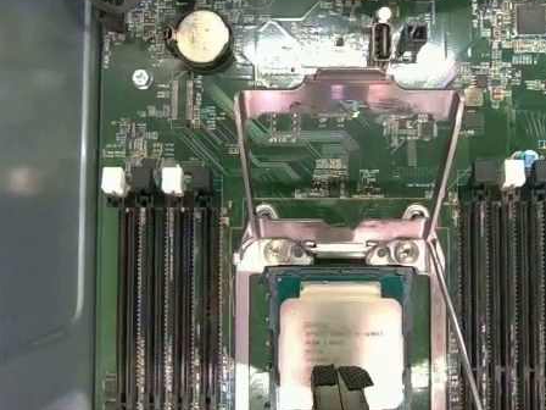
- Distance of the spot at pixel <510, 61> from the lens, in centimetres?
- 17.3 centimeters
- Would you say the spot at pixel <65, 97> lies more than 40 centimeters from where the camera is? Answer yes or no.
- no
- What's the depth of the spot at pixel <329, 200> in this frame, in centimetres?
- 17.7 centimeters
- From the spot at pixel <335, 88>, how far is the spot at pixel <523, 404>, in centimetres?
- 13.1 centimeters
